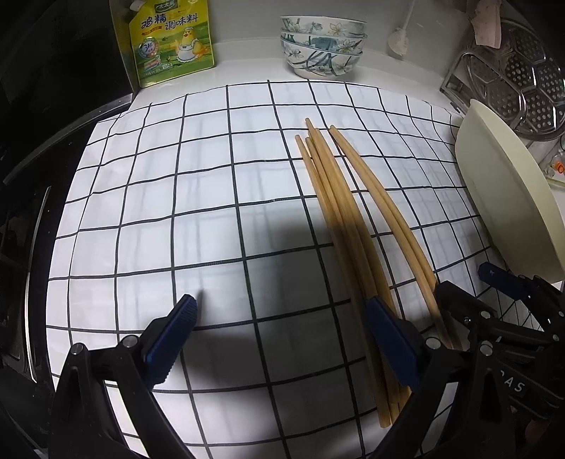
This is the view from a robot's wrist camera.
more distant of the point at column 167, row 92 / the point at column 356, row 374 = The point at column 167, row 92
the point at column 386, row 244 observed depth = 14.3 centimeters
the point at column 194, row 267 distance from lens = 12.5 centimeters
